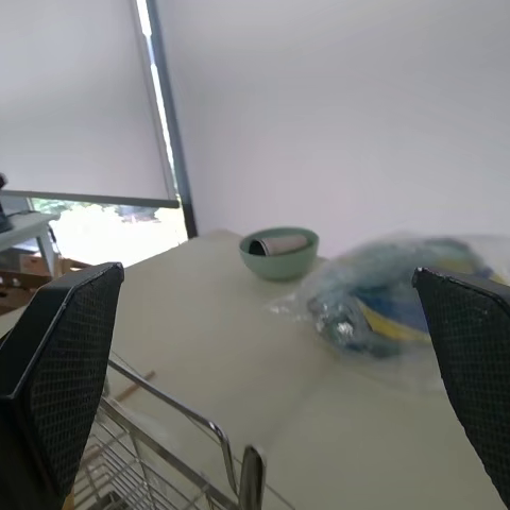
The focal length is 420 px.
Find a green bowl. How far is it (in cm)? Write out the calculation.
Position in the image: (256, 262)
Edges: (240, 253), (316, 253)
Size in the image = 316 - 240 = 76 px
Physical size ≈ 13.0 cm
Depth = focal length * physical size / size in the image = 420 * 13.0 / 76 = 71.8 cm
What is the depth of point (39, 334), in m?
0.066
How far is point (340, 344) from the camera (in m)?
0.476
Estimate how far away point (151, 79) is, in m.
1.117
